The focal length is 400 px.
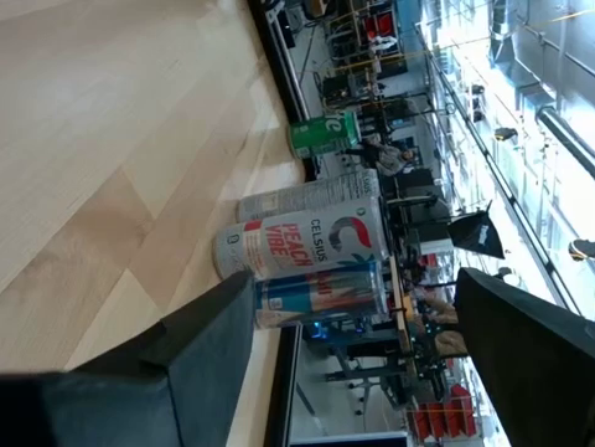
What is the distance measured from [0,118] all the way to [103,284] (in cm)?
10.1

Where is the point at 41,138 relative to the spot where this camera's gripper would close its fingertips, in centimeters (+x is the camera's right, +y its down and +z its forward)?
(-14.8, -6.3, 10.7)

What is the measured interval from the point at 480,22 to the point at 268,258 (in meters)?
5.045

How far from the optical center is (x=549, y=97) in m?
4.156

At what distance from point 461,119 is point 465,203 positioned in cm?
97.9

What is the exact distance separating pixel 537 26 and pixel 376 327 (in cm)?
351.1

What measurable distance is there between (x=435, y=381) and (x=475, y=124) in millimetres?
2940

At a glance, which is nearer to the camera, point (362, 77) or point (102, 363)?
point (102, 363)

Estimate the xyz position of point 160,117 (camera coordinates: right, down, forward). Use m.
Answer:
(-0.111, -0.086, 0.331)

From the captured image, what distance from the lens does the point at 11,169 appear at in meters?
0.196

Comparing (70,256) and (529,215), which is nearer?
(70,256)

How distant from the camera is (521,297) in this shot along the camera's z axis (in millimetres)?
84

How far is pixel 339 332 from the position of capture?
3.591 metres

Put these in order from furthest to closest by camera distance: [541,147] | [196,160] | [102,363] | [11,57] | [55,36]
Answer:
[541,147] > [196,160] > [55,36] > [11,57] > [102,363]

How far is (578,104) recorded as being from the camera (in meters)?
3.742

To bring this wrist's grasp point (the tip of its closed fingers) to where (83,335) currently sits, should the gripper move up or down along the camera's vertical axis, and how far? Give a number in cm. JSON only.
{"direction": "down", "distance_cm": 4.2}

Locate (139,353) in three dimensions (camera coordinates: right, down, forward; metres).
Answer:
(-0.025, 0.021, 0.065)

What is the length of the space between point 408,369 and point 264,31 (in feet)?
11.178

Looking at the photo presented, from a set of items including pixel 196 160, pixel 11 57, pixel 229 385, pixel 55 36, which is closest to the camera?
pixel 229 385

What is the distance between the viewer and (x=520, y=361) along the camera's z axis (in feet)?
0.255

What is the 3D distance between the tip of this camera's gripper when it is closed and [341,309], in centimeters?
30.5

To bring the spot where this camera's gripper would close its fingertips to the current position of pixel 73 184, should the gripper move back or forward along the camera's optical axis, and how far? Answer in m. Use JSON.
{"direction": "forward", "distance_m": 0.123}

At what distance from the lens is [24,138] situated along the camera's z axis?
0.205 meters

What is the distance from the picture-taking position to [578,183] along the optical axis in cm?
371.6

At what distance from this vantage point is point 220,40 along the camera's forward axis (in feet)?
1.624

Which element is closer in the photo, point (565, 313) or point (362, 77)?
point (565, 313)

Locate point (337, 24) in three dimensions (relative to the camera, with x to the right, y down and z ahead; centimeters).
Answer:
(44.5, -218.3, 442.8)
